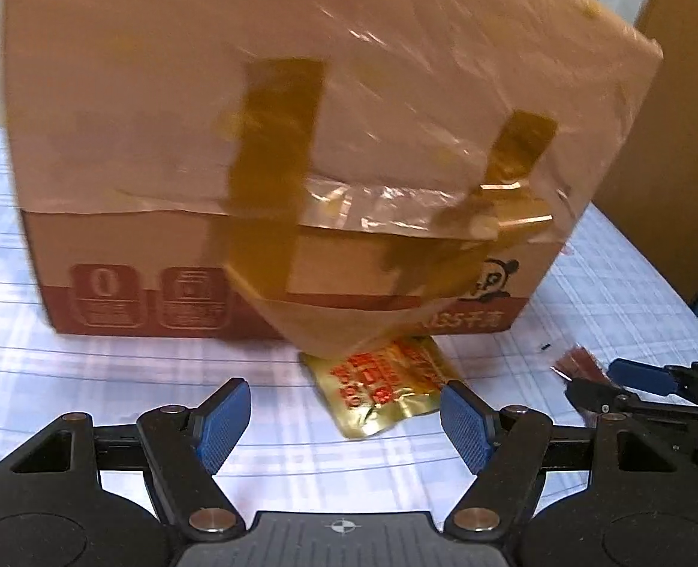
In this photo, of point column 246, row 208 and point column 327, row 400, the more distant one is point column 327, row 400.
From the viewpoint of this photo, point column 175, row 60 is 0.13 meters away.
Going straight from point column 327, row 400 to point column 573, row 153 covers 0.18 meters.
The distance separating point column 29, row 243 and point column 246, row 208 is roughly 0.10 meters.
